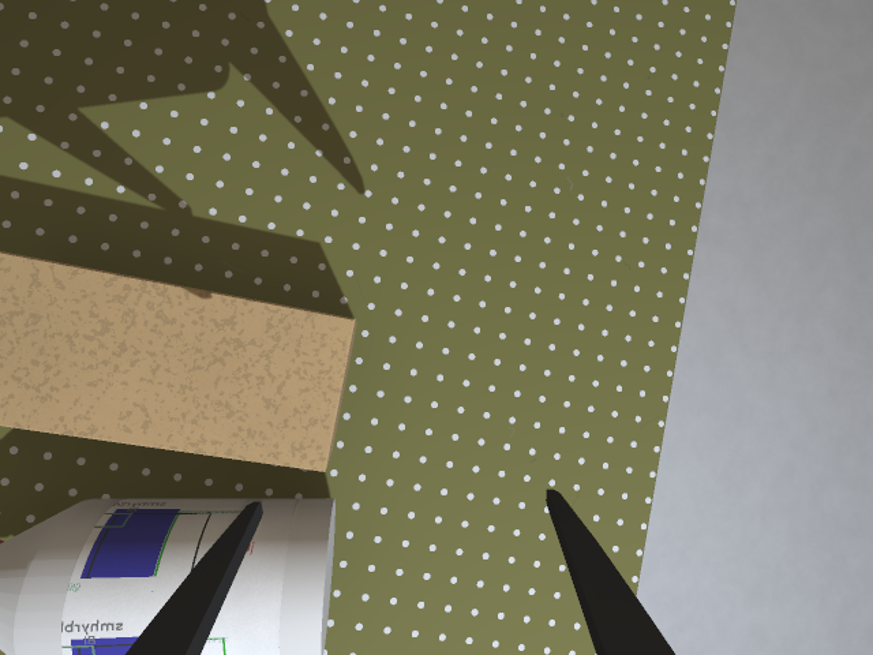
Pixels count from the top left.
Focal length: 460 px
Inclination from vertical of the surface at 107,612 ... 85°
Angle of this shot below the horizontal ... 81°
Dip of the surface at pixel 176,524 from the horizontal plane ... 62°
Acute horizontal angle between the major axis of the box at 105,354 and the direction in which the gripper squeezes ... 13°
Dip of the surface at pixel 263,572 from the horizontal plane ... 27°
